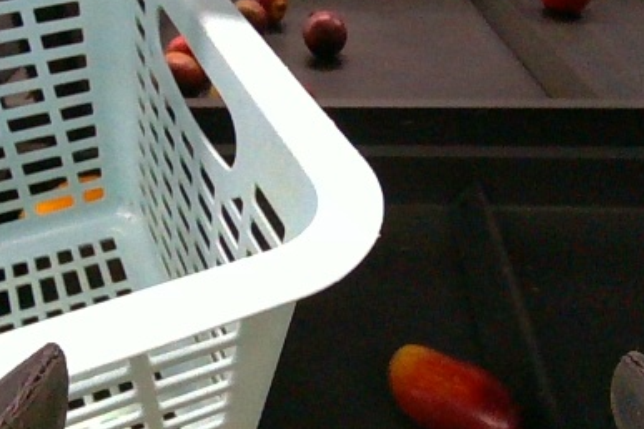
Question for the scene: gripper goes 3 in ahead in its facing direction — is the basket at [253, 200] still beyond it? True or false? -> true
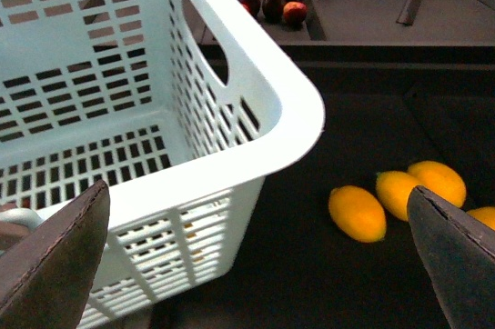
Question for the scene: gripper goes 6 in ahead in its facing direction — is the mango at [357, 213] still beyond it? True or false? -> true
